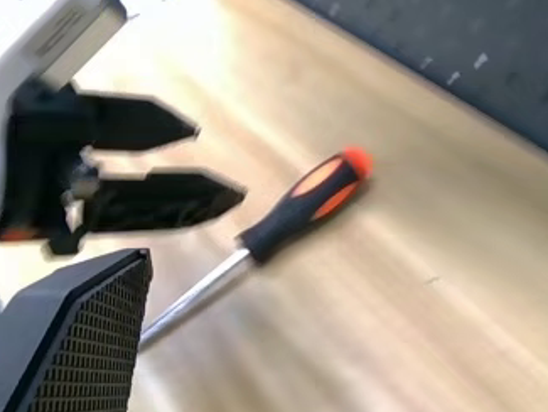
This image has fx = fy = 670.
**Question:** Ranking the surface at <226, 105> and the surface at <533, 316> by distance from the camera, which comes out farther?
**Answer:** The surface at <226, 105>

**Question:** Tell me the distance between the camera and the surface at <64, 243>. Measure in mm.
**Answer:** Approx. 268mm

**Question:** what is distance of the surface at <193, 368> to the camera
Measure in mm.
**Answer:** Approx. 329mm

